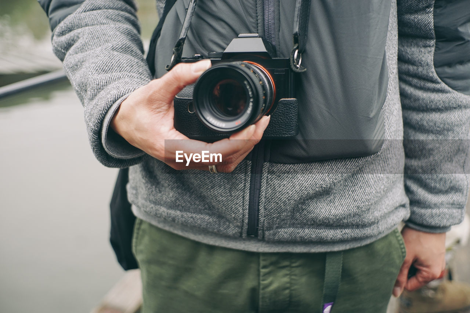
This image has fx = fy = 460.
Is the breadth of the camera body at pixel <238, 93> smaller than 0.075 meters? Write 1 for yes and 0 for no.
0
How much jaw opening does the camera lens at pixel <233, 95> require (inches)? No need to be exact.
About 3 inches, judging by the image.
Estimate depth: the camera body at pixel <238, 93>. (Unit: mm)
Approximately 481 millimeters.
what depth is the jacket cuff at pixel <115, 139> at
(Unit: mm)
I'd say 528 millimeters.
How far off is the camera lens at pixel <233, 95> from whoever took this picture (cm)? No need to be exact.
Looks like 48 centimeters.
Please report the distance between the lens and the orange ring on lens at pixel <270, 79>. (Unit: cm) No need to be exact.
It's about 48 centimeters away.
